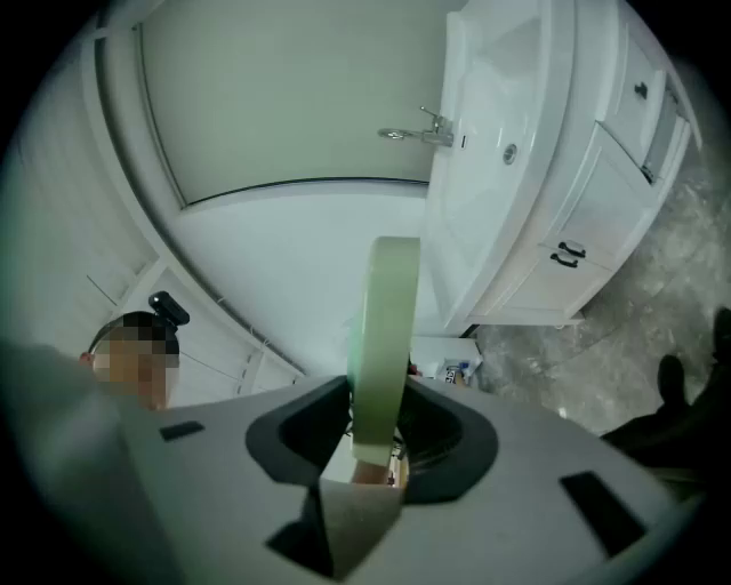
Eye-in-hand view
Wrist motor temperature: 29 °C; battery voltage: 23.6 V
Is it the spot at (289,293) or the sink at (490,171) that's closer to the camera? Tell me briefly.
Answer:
The sink at (490,171) is nearer.
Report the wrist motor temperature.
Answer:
29 °C
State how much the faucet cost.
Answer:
The photo can't show what the faucet cost, so I can't tell.
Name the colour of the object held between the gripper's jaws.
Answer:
It is pale green.
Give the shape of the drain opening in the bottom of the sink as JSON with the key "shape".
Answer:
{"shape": "round"}
